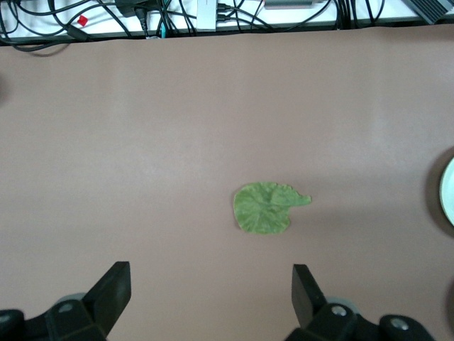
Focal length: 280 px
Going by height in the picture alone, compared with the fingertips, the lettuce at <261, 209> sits higher.
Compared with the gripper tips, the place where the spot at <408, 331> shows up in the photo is lower.
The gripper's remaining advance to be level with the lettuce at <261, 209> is 0.375 meters.
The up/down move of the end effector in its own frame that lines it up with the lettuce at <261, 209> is 0.042 meters down.
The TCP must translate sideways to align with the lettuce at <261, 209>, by 0.073 meters to the right.
